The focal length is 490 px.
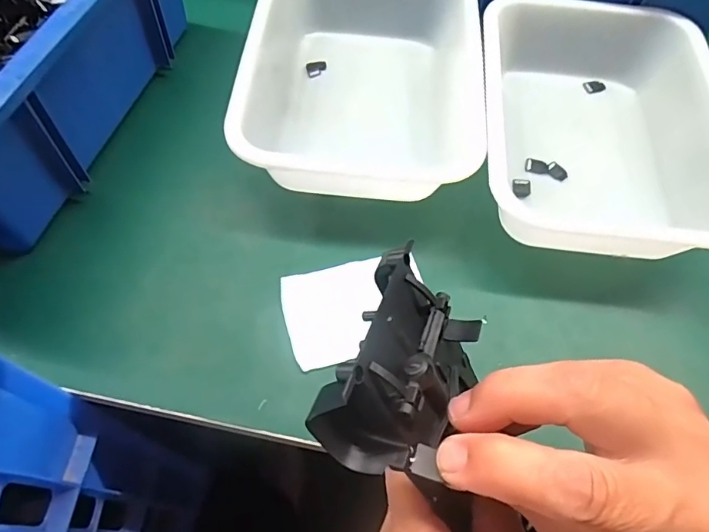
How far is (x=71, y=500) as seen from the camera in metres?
0.321

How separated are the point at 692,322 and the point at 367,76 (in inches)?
13.19

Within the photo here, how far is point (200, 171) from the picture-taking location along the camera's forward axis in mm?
398

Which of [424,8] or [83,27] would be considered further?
[424,8]

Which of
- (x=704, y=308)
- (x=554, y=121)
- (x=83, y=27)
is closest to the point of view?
(x=83, y=27)

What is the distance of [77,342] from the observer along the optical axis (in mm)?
337

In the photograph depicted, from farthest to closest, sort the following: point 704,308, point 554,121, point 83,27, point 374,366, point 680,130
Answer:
point 554,121 → point 680,130 → point 704,308 → point 83,27 → point 374,366

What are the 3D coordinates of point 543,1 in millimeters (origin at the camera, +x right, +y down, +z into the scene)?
(170, -239, 441)

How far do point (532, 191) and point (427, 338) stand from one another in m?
0.274

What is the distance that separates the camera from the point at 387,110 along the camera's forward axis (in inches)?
17.07

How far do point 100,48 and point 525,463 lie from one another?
0.376m

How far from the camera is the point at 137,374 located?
0.334m

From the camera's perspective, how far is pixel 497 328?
341 millimetres

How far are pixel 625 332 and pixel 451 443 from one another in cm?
24.2

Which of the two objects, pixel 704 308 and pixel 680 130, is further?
pixel 680 130

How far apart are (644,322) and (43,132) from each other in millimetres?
430

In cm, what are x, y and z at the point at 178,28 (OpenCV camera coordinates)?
(-17.0, -22.9, 47.2)

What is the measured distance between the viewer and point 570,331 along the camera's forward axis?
13.64 inches

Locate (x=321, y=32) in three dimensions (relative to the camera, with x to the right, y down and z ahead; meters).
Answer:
(-0.032, -0.230, 0.482)

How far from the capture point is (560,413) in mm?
153

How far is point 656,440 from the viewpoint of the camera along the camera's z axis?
5.86 inches

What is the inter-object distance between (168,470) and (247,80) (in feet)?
1.190
